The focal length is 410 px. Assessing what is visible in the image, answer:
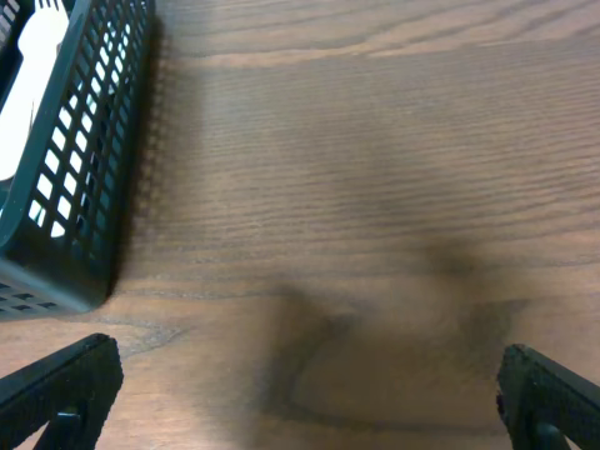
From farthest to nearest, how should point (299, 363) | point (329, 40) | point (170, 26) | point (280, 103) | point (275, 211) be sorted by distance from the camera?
1. point (170, 26)
2. point (329, 40)
3. point (280, 103)
4. point (275, 211)
5. point (299, 363)

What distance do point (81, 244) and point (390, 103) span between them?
0.628 ft

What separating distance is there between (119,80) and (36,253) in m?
0.128

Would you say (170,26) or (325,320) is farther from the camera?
(170,26)

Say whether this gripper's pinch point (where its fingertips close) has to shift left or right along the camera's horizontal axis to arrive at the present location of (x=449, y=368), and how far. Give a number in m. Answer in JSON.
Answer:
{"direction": "right", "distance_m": 0.063}

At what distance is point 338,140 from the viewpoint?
0.243m

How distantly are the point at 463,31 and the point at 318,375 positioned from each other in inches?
10.00

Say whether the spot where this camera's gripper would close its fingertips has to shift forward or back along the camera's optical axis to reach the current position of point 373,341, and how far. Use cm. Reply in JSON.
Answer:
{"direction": "forward", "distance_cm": 8.7}

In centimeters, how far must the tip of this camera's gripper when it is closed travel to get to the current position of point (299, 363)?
9.0

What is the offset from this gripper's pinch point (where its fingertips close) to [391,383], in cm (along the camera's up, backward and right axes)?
(-3.3, -7.8, 3.8)

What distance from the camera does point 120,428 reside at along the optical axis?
17.3 centimetres

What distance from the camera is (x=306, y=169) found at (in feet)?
0.770

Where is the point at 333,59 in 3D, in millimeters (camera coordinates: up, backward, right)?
(115, -281, 23)

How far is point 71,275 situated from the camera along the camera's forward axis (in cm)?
17.6

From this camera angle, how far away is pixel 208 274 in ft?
0.676

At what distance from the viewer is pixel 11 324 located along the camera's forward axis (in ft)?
0.662

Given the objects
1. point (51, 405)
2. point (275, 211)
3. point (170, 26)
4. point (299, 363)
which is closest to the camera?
point (51, 405)

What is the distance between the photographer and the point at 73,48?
18.8 centimetres

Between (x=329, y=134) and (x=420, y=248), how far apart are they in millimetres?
90

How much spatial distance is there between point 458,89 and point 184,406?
0.781 ft

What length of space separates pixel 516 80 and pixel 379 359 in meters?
0.200

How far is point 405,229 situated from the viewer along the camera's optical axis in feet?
0.687

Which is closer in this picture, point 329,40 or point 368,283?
point 368,283

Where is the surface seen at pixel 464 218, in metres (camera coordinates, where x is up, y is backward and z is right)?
(0.004, -0.210, 0.086)

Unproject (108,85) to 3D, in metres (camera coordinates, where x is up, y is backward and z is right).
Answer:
(0.077, -0.224, -0.106)

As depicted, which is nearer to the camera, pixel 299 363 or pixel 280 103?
pixel 299 363

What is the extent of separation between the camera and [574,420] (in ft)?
0.229
